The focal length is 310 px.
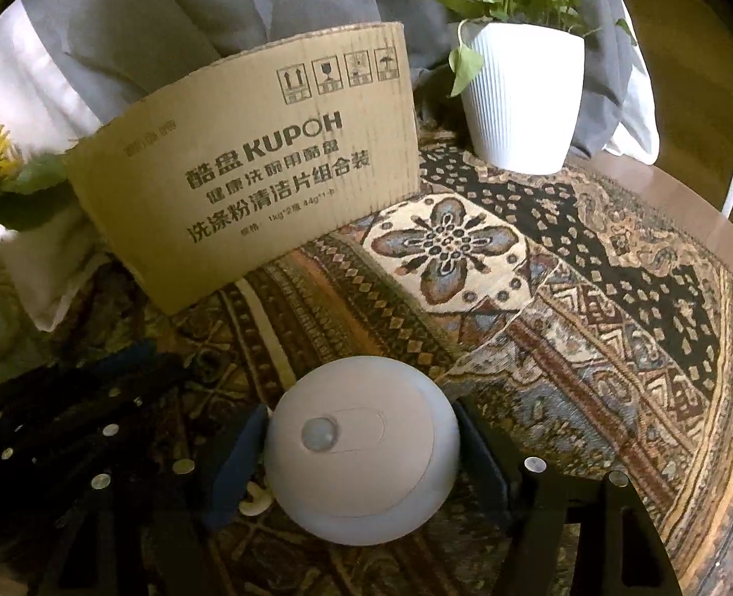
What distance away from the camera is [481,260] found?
0.616ft

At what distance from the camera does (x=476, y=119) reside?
0.260 metres

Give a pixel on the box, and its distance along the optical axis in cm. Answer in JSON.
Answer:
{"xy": [261, 173], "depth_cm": 17.4}

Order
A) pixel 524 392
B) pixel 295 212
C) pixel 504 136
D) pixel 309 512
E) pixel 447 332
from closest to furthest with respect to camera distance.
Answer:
pixel 309 512
pixel 524 392
pixel 447 332
pixel 295 212
pixel 504 136

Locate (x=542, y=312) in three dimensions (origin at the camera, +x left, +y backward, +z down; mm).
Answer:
(-97, -153, 6)

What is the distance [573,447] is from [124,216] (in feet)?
0.850

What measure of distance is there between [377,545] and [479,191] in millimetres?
261

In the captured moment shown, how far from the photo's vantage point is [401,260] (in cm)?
20.0

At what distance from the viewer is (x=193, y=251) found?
18.2 cm

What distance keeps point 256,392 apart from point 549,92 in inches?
12.53

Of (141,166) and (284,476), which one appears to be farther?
(141,166)

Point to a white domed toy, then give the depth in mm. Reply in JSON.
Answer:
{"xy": [361, 453], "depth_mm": 81}

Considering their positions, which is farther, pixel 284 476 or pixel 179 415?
pixel 179 415

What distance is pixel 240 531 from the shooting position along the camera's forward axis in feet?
0.323

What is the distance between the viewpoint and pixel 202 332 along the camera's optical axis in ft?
0.608

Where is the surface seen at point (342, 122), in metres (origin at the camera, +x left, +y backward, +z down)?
(0.015, -0.178, -0.113)

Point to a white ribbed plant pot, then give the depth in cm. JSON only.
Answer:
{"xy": [525, 96], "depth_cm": 20.4}

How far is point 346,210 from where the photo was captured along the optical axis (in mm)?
227

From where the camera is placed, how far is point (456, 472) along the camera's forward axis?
0.087 metres

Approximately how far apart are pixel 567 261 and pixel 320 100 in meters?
0.185

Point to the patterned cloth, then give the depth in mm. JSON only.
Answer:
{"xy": [582, 326], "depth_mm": 141}
